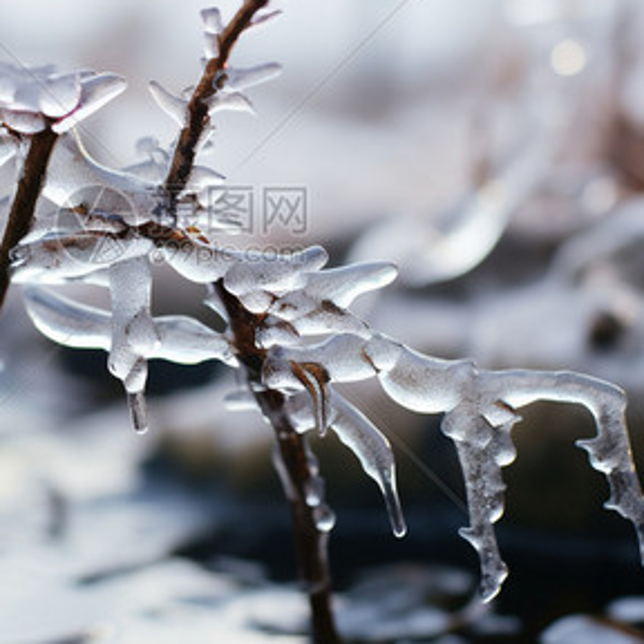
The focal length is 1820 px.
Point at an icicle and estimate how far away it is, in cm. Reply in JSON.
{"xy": [99, 329], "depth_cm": 32.9}
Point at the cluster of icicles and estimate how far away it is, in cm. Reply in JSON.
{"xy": [285, 323], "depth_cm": 31.9}
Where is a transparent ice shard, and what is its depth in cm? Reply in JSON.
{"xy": [493, 437], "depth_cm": 32.6}
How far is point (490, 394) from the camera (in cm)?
32.5
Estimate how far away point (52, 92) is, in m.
0.29
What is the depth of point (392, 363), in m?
0.32
